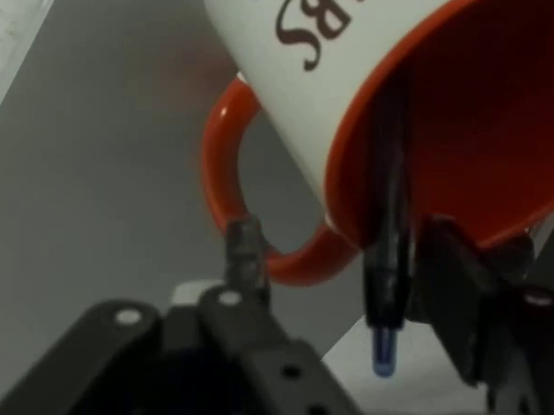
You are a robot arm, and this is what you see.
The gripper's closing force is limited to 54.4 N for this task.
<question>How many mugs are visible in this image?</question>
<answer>There is one mug visible in the image.</answer>
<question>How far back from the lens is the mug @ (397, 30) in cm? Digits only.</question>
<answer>13.1</answer>
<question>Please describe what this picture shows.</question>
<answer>The picture shows a close view of a white mug with an orange-red interior and handle, with a dark pen-like object that has a blue tip at its opening and black gripper parts along the lower edge, over a grey surface.</answer>
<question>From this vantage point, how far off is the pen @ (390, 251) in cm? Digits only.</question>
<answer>16.0</answer>
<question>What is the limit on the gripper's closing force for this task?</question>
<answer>54.4 N</answer>
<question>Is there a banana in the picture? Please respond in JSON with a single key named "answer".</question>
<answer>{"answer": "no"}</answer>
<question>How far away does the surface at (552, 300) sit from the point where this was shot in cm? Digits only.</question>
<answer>13.1</answer>
